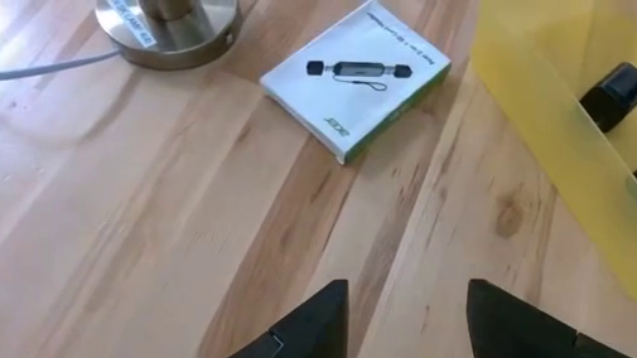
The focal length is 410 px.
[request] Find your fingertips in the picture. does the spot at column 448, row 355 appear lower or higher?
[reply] lower
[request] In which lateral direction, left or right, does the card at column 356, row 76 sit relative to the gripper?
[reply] left
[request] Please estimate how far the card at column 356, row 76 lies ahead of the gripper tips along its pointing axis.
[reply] about 22.8 centimetres
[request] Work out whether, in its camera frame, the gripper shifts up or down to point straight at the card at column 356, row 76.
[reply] up
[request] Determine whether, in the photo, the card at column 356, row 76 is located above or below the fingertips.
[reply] above
